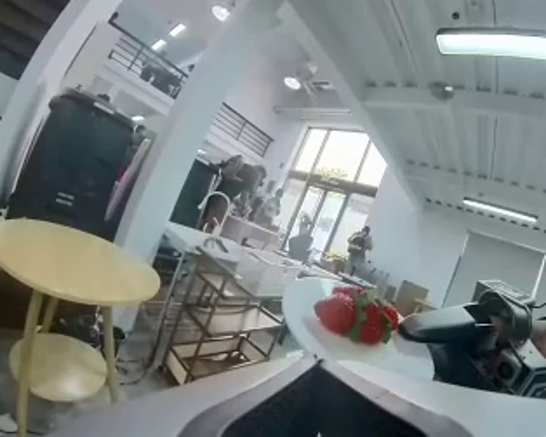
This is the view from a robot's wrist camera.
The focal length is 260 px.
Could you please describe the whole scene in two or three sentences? The photo shows a bright, high-ceilinged indoor space with white walls, large windows at the back and an upper level with railings. A round light-wood table stands on the left, a shelved cart is near the middle, and red strawberry-like objects rest on a white surface toward the right. A dark gripper-like device is at the right, and some people appear to be in the background.
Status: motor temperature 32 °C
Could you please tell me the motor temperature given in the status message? The motor temperature is 32 °C.
Depth-wise, which is further back, point [515, 20] or point [508, 333]? Use a full sentence. Of the two, point [515, 20] and point [508, 333], the farther is point [515, 20].
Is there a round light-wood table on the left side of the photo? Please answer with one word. Yes
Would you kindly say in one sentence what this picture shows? It shows a tilted, wide-angle view of a large white workspace, with red strawberry-like objects on a white surface, a round wooden table and dark gripper equipment.
